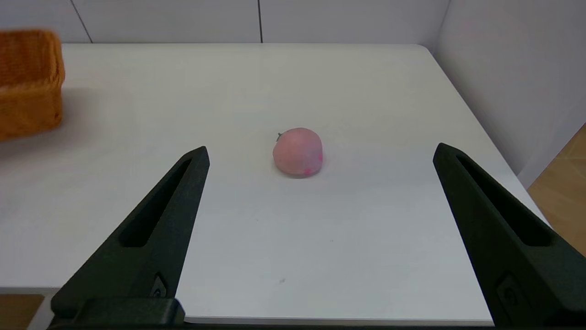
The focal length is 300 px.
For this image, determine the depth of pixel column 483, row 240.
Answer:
8.8 cm
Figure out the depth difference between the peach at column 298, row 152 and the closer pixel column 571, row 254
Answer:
26.8 cm
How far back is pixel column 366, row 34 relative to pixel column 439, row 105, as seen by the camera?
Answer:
17.1 cm
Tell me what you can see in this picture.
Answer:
I see a white tabletop with a round pink, fruit-like object on it, part of an orange-brown basket at the left edge, and my two dark gripper fingers in front.
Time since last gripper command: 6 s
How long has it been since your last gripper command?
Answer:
It has been 6 seconds since my last gripper command.
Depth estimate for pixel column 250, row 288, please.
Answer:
27.0 cm
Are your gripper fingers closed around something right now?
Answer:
No, they're open and empty.
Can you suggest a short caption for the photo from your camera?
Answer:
A round pink object sits on a white table between two dark gripper fingers.
